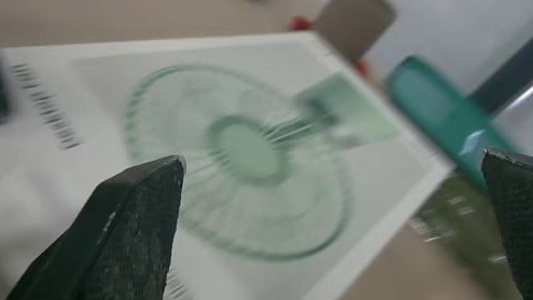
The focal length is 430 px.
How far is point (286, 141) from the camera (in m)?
0.223
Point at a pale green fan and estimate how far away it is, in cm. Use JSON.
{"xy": [268, 182], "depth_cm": 19.6}
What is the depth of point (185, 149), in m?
0.179
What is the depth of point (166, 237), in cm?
8.8
